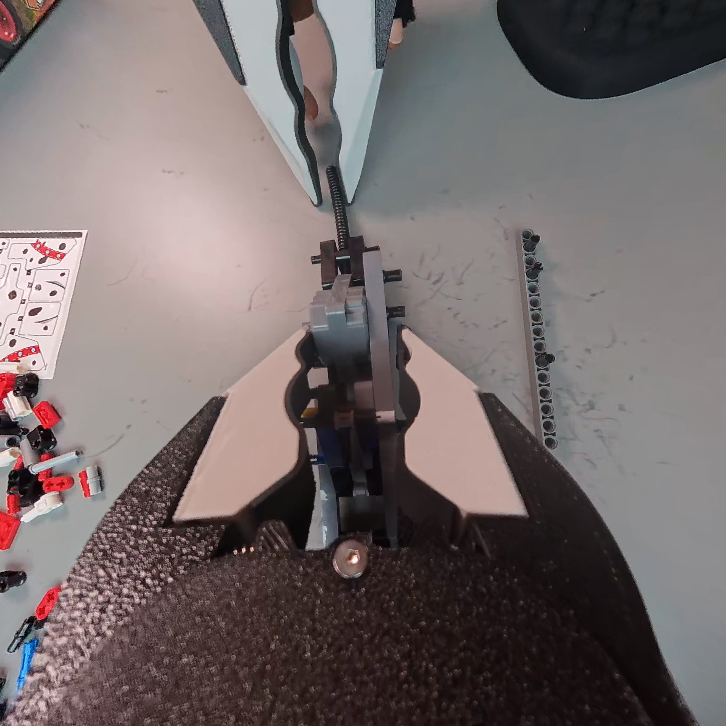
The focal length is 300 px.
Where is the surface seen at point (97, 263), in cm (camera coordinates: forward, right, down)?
(20.9, -18.2, -6.8)

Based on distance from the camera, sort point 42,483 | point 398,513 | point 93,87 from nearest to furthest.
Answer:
point 398,513
point 42,483
point 93,87

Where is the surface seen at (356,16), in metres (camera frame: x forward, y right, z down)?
(0.129, -0.003, -0.147)

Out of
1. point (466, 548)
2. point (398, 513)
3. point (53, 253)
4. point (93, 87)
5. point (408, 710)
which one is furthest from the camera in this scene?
point (93, 87)

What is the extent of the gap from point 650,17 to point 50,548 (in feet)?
1.489

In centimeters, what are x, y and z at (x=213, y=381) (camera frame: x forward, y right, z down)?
(18.3, -9.0, 1.1)

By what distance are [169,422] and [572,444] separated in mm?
223

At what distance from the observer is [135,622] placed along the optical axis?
0.147 ft

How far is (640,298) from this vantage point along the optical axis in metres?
0.163

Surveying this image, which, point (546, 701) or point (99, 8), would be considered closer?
point (546, 701)

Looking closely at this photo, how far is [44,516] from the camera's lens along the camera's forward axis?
179 mm

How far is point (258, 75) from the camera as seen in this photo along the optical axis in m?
0.147

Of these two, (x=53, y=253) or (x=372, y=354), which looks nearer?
(x=372, y=354)

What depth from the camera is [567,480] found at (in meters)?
0.069

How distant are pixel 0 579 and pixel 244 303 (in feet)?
0.655

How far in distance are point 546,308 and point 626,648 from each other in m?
0.156

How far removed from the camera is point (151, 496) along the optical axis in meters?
0.065

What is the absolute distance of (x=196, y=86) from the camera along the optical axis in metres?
0.230

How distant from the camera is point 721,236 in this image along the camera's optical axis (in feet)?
0.537

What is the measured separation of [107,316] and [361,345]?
18.4 centimetres

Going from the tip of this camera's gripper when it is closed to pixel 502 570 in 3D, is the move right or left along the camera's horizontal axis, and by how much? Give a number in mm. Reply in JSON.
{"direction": "right", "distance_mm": 23}

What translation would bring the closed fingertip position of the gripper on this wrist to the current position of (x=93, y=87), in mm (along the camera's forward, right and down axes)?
(89, -214, -204)

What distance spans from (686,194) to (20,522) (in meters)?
0.426

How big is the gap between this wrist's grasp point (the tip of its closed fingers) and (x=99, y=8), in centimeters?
37.9

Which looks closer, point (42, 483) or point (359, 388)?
point (359, 388)

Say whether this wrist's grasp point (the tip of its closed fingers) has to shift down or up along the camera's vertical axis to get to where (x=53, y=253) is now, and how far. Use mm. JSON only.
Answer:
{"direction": "up", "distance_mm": 63}

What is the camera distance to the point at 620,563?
55mm
